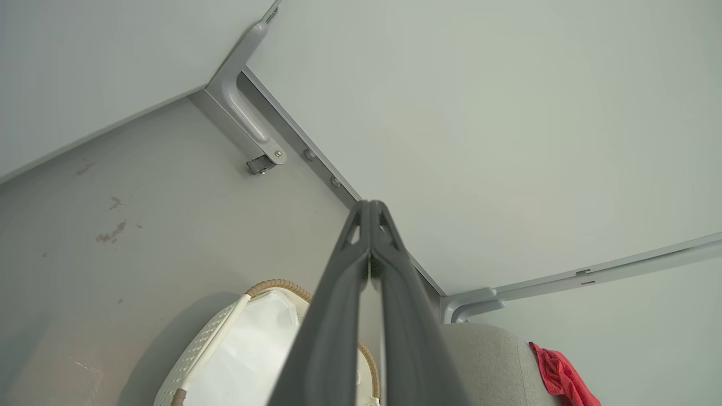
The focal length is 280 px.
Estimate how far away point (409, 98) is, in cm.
57.4
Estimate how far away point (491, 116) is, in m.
0.555
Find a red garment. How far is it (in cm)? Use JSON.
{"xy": [565, 385], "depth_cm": 50.5}
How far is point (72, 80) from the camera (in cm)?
23.9
